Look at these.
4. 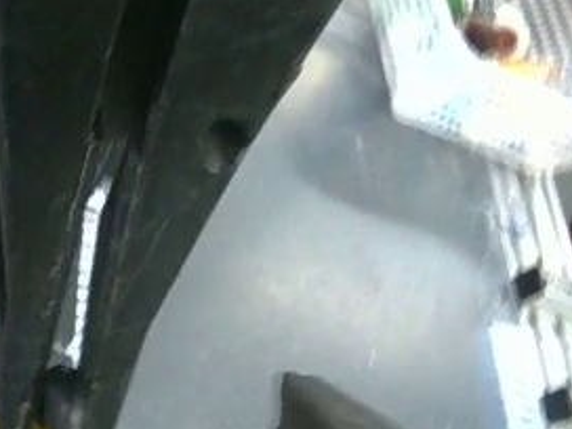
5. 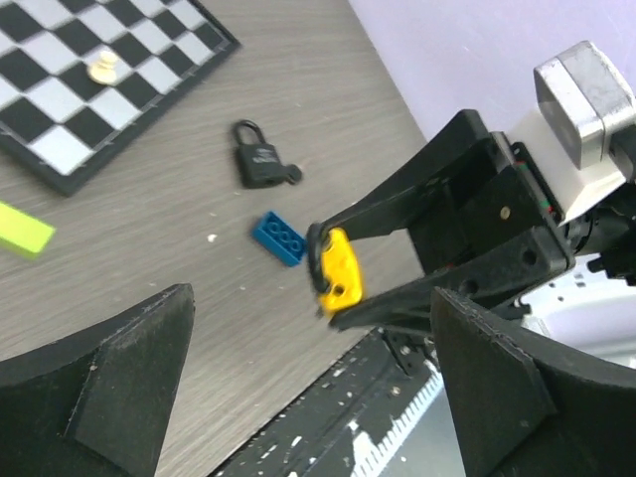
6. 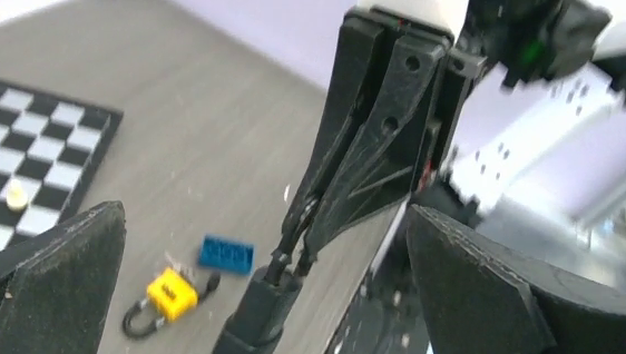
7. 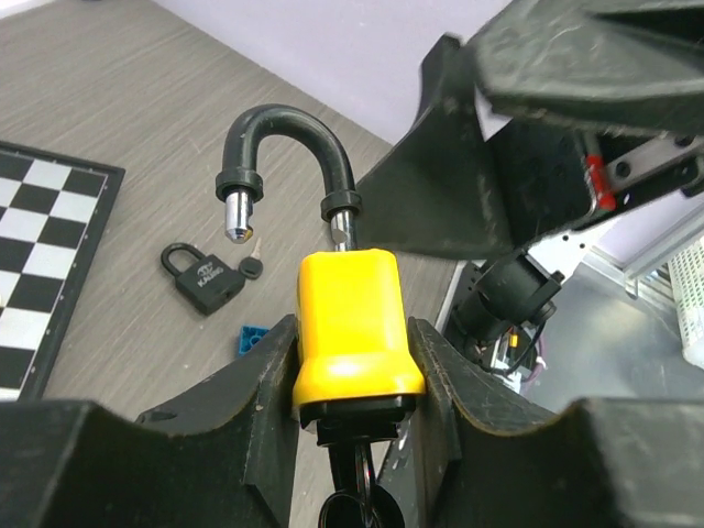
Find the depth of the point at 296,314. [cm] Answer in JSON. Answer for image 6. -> {"answer_cm": 57.7}
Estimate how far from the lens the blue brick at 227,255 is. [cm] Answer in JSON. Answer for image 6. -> {"answer_cm": 57.5}
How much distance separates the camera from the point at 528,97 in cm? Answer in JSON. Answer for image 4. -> {"answer_cm": 83.2}
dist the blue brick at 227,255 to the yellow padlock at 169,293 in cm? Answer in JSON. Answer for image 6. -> {"answer_cm": 8.8}
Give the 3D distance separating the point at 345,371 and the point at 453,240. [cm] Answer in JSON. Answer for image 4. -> {"answer_cm": 20.8}
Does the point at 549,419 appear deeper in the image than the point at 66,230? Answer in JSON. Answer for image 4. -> {"answer": true}
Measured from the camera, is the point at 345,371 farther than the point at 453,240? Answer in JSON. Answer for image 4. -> {"answer": false}
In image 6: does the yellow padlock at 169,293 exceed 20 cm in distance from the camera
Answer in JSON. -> {"answer": true}
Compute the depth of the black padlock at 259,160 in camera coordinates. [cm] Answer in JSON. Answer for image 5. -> {"answer_cm": 50.6}
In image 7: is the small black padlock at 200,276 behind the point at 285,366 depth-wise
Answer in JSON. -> {"answer": true}
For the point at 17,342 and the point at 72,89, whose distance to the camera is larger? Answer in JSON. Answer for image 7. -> {"answer": "point at 72,89"}
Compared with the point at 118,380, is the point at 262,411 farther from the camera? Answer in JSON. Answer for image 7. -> {"answer": false}
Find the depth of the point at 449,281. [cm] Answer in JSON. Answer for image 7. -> {"answer_cm": 65.4}
